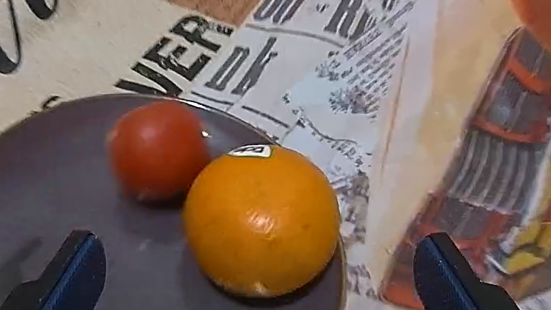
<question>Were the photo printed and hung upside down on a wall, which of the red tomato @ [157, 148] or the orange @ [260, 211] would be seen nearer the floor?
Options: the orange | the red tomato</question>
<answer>the red tomato</answer>
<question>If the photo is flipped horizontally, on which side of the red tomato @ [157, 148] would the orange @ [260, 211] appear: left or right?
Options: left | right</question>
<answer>left</answer>
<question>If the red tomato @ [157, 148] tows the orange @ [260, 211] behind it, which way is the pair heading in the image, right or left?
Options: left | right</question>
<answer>left</answer>
